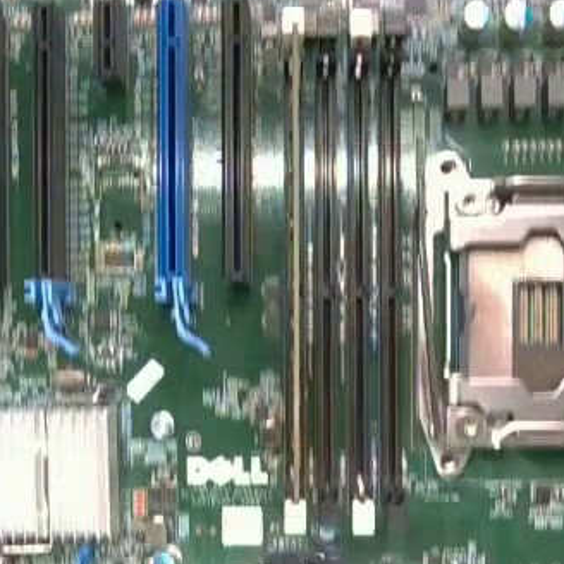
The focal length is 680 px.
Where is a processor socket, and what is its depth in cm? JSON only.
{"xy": [544, 313], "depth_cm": 21.5}
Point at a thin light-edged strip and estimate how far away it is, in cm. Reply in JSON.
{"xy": [294, 263], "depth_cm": 21.8}
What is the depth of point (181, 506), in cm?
22.3
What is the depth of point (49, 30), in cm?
21.6
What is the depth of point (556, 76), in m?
0.21
